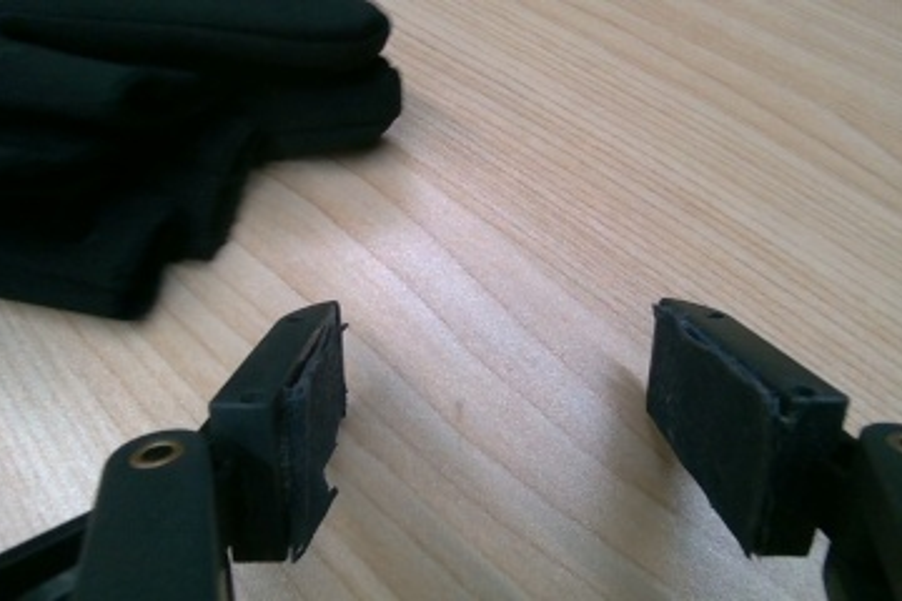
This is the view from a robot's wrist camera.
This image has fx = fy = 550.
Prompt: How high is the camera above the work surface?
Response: It's 4.1 in up.

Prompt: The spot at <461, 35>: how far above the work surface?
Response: Its height is 0.0 in.

